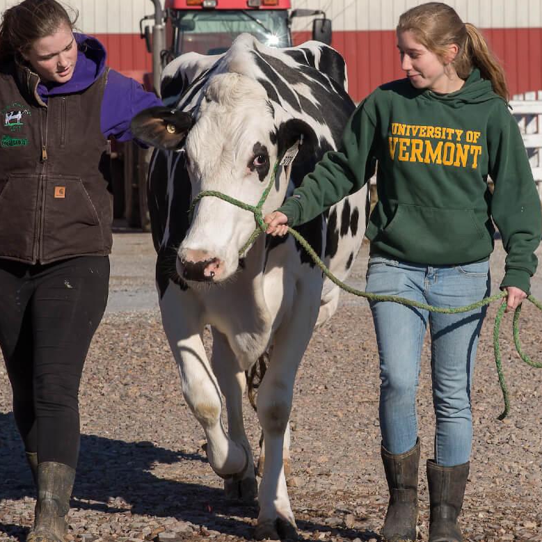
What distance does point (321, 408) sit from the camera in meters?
12.3

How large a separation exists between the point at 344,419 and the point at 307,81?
72.6 inches

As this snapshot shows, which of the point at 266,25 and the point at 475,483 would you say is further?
the point at 266,25

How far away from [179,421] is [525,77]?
147 ft

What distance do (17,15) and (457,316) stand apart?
69.3 inches

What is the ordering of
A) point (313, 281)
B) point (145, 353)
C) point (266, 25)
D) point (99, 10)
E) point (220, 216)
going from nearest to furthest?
point (220, 216)
point (313, 281)
point (145, 353)
point (266, 25)
point (99, 10)

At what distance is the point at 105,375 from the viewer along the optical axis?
44.7ft

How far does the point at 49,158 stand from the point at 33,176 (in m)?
0.08

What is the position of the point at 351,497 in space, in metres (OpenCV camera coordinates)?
(0.33, 0.91, 9.37)

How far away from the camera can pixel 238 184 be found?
308 inches

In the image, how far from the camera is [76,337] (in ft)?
25.5

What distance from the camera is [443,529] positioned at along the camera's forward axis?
772cm

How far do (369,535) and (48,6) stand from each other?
2305 millimetres

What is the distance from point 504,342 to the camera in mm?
15444

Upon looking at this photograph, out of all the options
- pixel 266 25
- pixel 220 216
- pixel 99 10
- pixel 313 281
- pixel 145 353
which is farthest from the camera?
pixel 99 10

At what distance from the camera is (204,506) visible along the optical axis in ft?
30.5

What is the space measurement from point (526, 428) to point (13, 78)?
4517mm

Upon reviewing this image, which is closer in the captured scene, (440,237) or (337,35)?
(440,237)

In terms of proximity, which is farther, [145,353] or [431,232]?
[145,353]

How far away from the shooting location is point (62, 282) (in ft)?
25.4

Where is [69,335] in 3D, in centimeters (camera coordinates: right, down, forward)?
(-67, 21, 774)

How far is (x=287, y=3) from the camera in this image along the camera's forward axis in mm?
28735

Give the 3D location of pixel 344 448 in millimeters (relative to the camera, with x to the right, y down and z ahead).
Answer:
(341, 828, 10849)
